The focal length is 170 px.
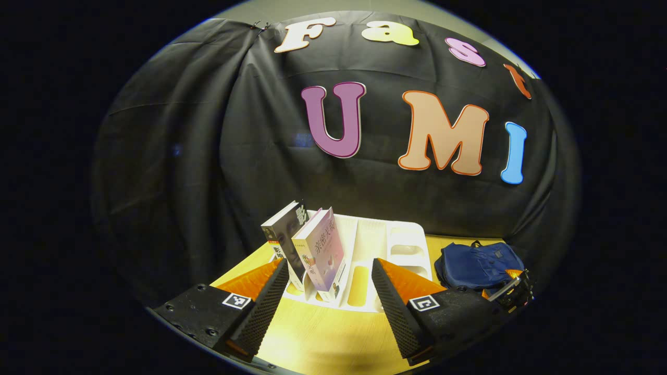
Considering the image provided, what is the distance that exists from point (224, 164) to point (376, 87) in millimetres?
709

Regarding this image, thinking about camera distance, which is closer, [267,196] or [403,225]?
[403,225]

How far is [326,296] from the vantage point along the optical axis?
318mm

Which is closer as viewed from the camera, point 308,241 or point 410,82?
point 308,241

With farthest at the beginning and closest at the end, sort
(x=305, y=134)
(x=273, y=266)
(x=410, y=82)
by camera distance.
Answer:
(x=305, y=134) → (x=410, y=82) → (x=273, y=266)

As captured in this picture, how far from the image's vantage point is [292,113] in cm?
53.5

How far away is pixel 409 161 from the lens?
0.502 m

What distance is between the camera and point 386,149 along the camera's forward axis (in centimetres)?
50.9

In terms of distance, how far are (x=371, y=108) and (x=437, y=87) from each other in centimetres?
24.9

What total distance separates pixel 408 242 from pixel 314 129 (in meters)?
0.495

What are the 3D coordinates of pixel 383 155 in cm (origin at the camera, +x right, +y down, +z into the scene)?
(16.2, -13.7, 52.3)

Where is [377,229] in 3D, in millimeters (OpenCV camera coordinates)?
(119, 118, 439)

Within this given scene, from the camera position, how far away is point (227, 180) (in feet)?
2.174

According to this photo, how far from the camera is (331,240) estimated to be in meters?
0.374

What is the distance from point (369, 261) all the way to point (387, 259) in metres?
0.193

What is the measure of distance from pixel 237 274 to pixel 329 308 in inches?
11.28

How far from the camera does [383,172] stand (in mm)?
552

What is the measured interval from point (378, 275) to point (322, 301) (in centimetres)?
31.9

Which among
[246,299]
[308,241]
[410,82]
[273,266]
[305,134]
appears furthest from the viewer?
[305,134]

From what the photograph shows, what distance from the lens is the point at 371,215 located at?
25.67 inches

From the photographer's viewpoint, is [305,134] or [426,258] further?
[305,134]

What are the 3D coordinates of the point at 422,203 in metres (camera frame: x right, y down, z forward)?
(0.330, 0.049, 0.559)

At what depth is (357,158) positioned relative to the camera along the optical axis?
1.814 ft
